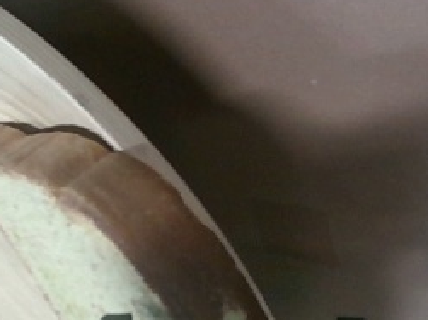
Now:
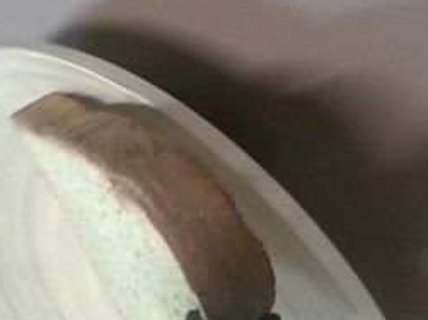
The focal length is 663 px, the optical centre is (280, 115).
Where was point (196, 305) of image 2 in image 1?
moved
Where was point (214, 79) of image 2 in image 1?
out of view
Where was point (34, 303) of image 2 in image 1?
out of view
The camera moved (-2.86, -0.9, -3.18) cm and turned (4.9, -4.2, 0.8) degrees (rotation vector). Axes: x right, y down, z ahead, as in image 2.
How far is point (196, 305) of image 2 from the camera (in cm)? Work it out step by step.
Same point in image 1: it moved, so can't triangulate
Estimated depth ≈ 15.3 cm
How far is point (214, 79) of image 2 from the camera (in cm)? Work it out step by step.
Same point in image 1: out of view, so can't triangulate
Estimated depth ≈ 25.2 cm
